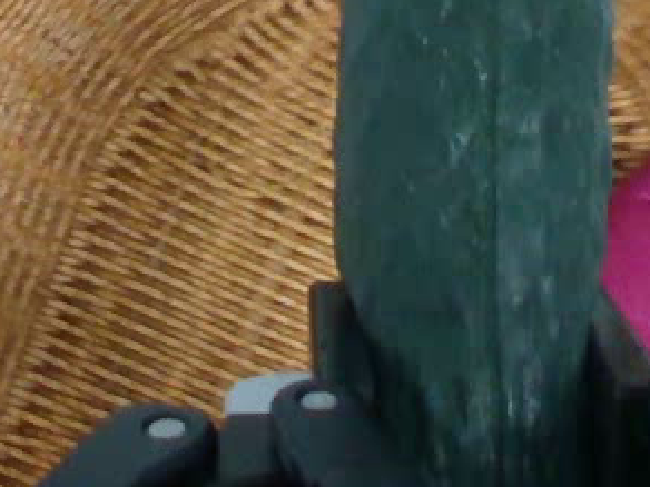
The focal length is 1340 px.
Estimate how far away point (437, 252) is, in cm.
16.2
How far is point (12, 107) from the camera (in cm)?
37.9
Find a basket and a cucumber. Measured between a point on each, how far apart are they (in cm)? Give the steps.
Basket: at (36, 250), depth ≈ 38.5 cm
Cucumber: at (484, 70), depth ≈ 16.0 cm
Gap across the image ≈ 9.2 cm
Depth gap = 38.5 - 16.0 = 22.5 cm
Distance = √(gap across the image² + depth gap²) = √(9.2² + 22.5²) = 24.3 cm
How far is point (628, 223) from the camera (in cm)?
33.6
